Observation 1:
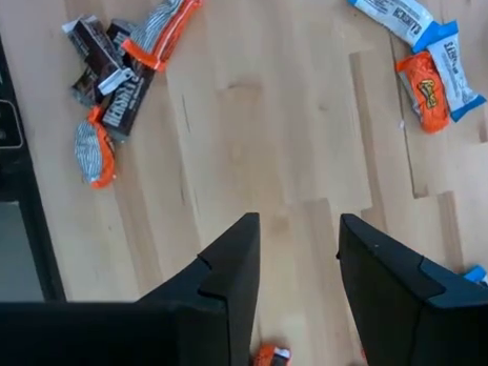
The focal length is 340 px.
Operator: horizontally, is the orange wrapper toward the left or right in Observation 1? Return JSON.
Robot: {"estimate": "right"}
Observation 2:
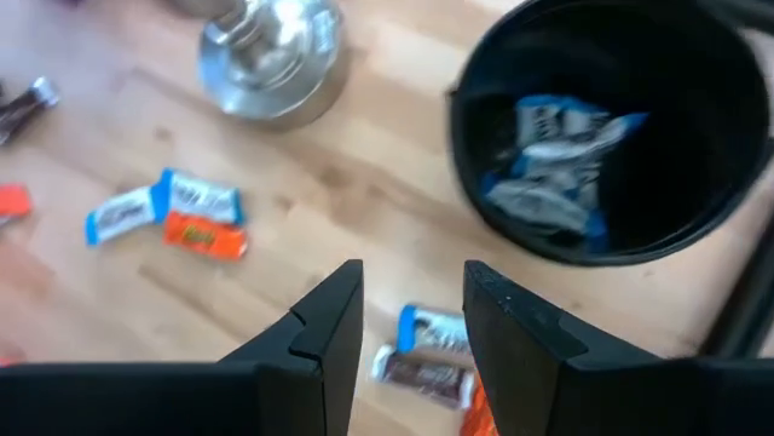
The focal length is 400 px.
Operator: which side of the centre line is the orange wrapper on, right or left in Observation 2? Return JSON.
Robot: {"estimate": "left"}
